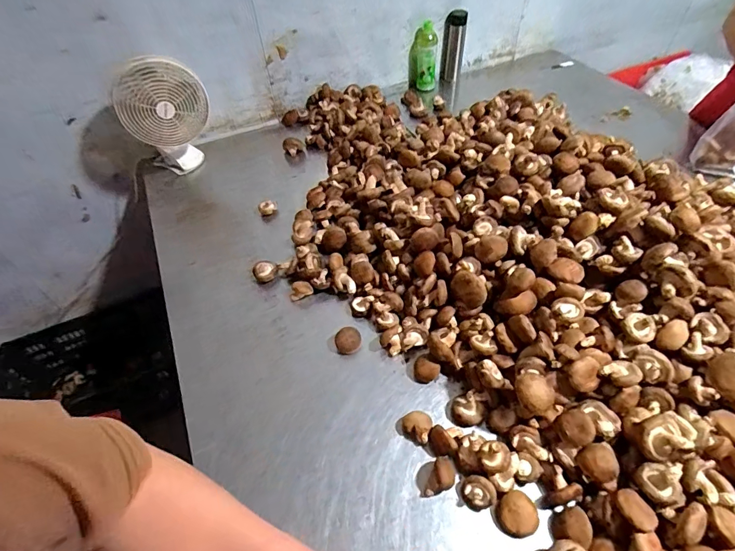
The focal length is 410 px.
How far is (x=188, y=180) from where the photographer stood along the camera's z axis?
1.144 meters

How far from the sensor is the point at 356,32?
3.959 ft

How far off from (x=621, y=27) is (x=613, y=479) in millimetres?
1728

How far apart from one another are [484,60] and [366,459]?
136.3cm

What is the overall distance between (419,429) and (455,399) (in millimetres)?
85

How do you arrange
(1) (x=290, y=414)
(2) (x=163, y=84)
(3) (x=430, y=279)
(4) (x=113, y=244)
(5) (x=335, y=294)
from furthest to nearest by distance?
(4) (x=113, y=244) → (2) (x=163, y=84) → (5) (x=335, y=294) → (3) (x=430, y=279) → (1) (x=290, y=414)

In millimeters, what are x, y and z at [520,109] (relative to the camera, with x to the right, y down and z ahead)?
(405, -438, 1086)

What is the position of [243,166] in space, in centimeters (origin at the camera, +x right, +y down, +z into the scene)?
(-36.1, -31.8, 119.3)

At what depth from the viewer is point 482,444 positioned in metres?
0.614

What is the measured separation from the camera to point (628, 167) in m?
0.806

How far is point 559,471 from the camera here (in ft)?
1.937

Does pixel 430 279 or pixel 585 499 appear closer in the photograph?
pixel 585 499

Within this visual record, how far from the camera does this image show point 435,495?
0.615 metres

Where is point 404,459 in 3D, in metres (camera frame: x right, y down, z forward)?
(0.058, 0.292, 0.650)

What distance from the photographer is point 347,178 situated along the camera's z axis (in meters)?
1.047

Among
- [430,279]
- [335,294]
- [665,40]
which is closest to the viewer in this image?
[430,279]

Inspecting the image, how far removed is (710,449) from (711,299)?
223mm

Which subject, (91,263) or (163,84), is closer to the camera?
(163,84)

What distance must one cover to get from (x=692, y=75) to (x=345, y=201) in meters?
1.524

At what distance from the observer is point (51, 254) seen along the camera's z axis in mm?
1263

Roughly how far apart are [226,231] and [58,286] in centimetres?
74.1

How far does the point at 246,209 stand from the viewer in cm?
104.6

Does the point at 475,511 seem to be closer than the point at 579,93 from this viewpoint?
Yes
